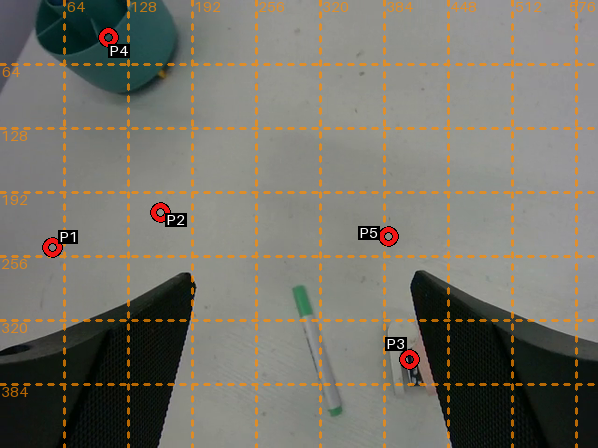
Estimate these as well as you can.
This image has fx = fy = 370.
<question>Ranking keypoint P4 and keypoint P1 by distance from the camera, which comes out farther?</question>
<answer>keypoint P1</answer>
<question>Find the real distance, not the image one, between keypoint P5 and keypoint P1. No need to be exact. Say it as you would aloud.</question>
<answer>four hundred twenty-six millimetres</answer>
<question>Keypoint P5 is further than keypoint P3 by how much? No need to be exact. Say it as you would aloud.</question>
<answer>fifty-five millimetres</answer>
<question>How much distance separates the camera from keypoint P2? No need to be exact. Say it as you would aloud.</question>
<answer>four hundred forty-one millimetres</answer>
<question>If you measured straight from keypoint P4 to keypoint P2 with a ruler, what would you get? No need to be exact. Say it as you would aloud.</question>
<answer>two hundred one millimetres</answer>
